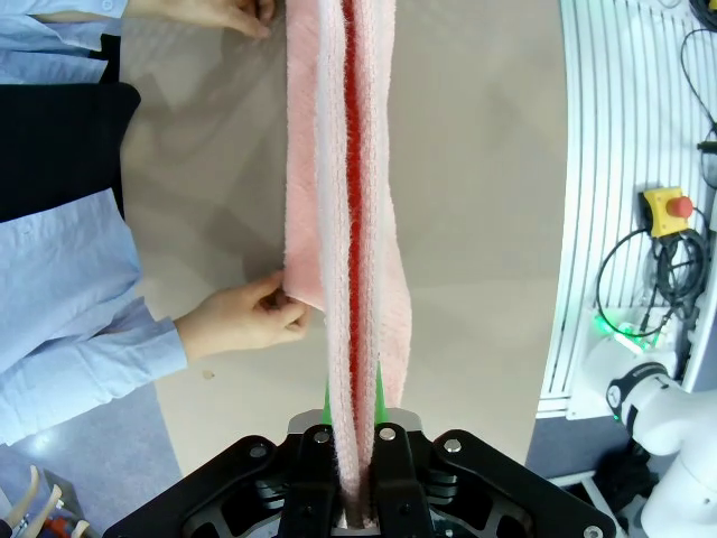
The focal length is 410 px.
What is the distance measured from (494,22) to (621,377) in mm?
587

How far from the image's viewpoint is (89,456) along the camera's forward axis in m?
1.810

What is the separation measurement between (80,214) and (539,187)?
0.568 meters

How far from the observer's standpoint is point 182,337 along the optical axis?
1.329 ft

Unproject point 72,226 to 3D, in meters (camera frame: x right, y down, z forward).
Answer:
(-0.332, -0.057, 0.390)

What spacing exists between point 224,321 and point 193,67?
0.327 metres

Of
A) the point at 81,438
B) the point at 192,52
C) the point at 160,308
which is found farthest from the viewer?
the point at 81,438

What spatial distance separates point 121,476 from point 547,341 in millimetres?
2312

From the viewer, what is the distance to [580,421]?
169.3 cm

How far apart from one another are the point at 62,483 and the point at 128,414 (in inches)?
42.66

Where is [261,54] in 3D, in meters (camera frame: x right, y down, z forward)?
(-0.119, -0.274, 0.444)

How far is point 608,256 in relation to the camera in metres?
0.641

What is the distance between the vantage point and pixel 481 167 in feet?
1.545

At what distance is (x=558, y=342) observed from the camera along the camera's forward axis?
694 millimetres

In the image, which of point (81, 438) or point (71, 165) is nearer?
point (71, 165)

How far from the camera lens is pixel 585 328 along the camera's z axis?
2.232 feet

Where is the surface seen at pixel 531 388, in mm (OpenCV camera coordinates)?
(259, 168, 551)

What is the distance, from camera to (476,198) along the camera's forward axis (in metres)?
0.481

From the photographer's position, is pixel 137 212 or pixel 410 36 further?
pixel 137 212

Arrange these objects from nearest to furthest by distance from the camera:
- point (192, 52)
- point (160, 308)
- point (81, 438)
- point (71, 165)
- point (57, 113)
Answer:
point (57, 113) → point (71, 165) → point (192, 52) → point (160, 308) → point (81, 438)

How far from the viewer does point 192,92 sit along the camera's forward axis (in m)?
0.459

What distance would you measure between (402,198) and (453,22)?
0.234 metres

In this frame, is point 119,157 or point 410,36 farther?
point 119,157
